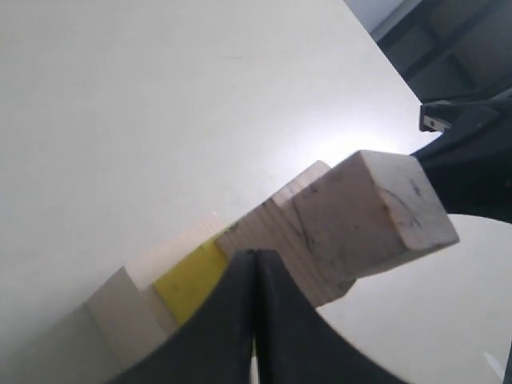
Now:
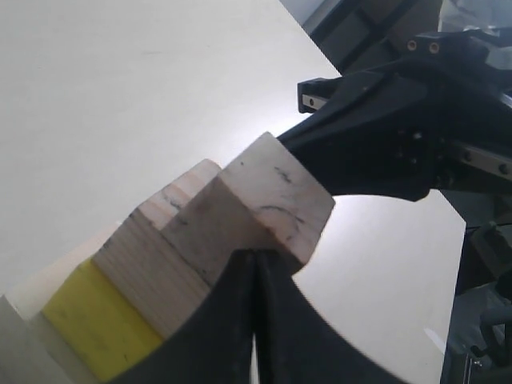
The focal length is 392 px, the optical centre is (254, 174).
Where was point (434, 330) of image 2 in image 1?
[494, 356]
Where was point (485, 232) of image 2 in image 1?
out of view
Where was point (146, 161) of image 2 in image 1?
[226, 158]
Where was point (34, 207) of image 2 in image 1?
[133, 191]
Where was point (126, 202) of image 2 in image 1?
[208, 194]
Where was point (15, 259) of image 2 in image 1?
[116, 236]
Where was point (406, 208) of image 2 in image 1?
[471, 229]
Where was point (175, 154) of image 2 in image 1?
[251, 153]
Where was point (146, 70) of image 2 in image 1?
[228, 72]
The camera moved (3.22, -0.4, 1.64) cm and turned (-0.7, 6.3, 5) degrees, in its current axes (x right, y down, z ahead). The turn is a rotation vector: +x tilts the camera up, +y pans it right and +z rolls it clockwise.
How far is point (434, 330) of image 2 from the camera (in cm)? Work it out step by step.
Same point in image 1: (494, 356)
Lens distortion: small
Without the rotation = (494, 356) rotated by (0.7, -6.3, -5) degrees = (451, 321)
Parallax in x = 451 - 434 = 17 px
Pixels from centre = 451 - 254 = 197 px
Depth = (focal length * move right - pixels from centre * move ahead) / parallax = (392 * 3.22 - 197 * 1.64) / 17 = (1262.24 - 323.08) / 17 = 939.16 / 17 = 55.2 cm
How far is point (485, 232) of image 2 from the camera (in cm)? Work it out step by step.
Same point in image 1: out of view, so can't triangulate
Depth by eye ≈ 221.1 cm
